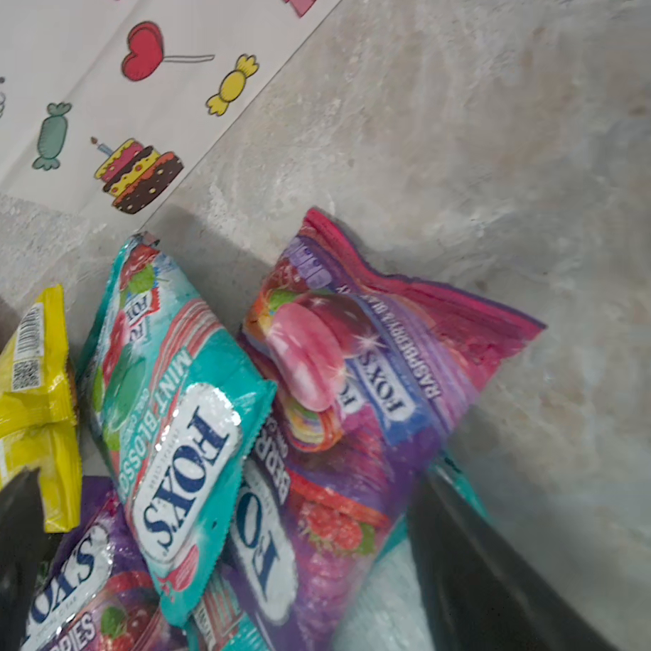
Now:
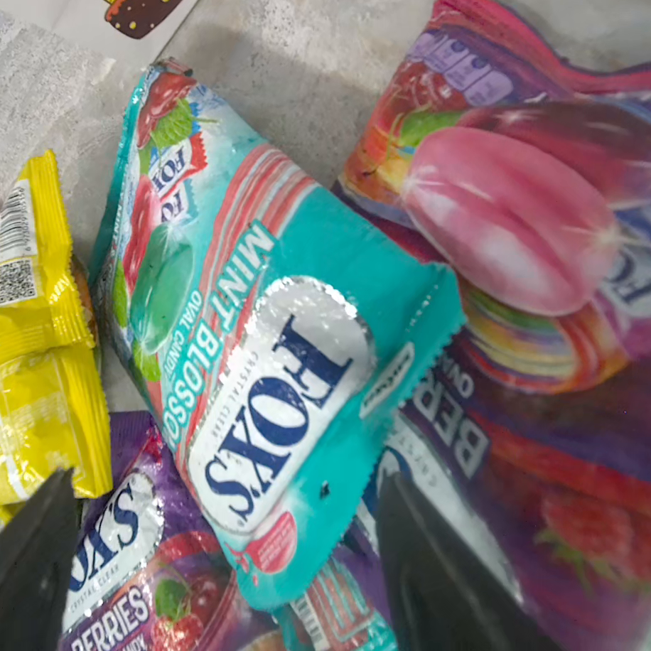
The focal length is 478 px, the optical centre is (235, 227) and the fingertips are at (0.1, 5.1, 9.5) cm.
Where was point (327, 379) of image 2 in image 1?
[216, 447]
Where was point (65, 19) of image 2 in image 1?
[86, 208]
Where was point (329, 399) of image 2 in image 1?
[217, 460]
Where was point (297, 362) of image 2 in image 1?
[200, 435]
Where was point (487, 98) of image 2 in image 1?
[318, 284]
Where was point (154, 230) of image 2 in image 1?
[124, 346]
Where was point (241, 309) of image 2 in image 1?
[171, 401]
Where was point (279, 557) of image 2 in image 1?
[187, 577]
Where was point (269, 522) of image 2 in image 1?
[183, 553]
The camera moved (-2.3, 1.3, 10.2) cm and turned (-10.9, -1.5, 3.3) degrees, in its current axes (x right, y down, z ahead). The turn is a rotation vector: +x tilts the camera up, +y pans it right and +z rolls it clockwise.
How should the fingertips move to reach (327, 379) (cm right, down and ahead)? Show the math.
Match in image 1: (216, 447)
Lens distortion: small
Corrected for the turn = (216, 447) rotated by (10.9, 1.5, -3.3) degrees = (239, 345)
Disparity in x = 239 - 327 = -88 px
Pixels from centre = 239 - 235 = 4 px
Depth = (focal length * move right - pixels from centre * move ahead) / disparity = (478 * (-2.3) - 4 * 10.2) / (-88) = (-1099.4 - 40.8) / (-88) = -1140.2 / (-88) = 13.0 cm
Right of the camera ≈ 2.5 cm
Down from the camera ≈ 3.9 cm
From the fingertips = (right, down, depth) - fingertips = (2.5, 3.9, 13.0) - (0.1, 5.1, 9.5) = (2.4, -1.2, 3.5) cm
Between the fingers? no
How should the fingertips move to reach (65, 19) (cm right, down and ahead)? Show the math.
Match in image 1: (86, 208)
Lens distortion: small, but non-square pixels can throw off triangulation
Estimated depth ≈ 18.2 cm
Right of the camera ≈ -6.4 cm
Down from the camera ≈ -7.4 cm
From the fingertips = (right, down, depth) - fingertips = (-6.4, -7.4, 18.2) - (0.1, 5.1, 9.5) = (-6.5, -12.5, 8.7) cm
Between the fingers? no
